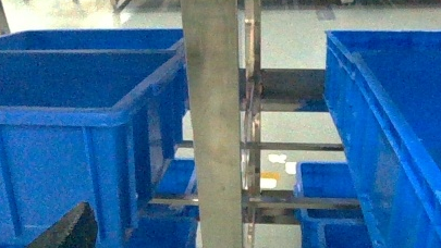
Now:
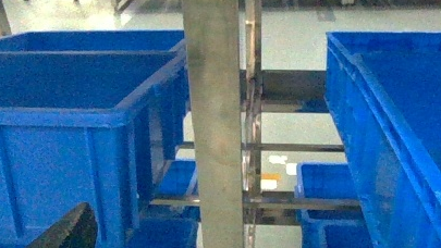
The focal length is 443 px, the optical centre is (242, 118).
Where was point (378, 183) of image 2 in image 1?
[377, 182]
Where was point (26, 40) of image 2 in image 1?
[25, 39]
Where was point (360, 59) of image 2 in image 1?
[360, 58]
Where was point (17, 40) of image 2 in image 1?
[16, 39]
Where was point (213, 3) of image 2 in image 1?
[213, 2]
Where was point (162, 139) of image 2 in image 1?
[161, 138]
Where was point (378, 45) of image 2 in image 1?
[377, 44]
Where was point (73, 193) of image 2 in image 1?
[72, 192]
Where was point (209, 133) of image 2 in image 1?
[208, 131]
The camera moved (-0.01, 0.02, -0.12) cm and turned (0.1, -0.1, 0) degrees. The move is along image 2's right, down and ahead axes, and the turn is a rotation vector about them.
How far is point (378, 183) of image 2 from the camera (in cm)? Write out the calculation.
Same point in image 1: (377, 182)
Lens distortion: small
Without the rotation = (377, 182) rotated by (-0.1, 0.1, 0) degrees = (378, 183)
Disparity in x = 378 - 378 = 0 px, too small to triangulate
Depth by eye: about 49.6 cm
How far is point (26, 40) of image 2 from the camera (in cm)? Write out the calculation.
Same point in image 1: (25, 39)
Lens distortion: small
Without the rotation = (25, 39) rotated by (-0.1, 0.1, 0) degrees = (26, 40)
Disparity in x = 26 - 26 = 0 px, too small to triangulate
Depth by eye: about 107.3 cm
